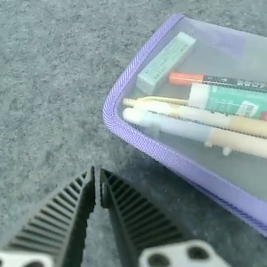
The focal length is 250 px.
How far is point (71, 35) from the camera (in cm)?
25.3
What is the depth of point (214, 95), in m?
0.177
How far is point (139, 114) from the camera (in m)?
0.185
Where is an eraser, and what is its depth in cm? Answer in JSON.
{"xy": [165, 62], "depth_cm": 21.6}
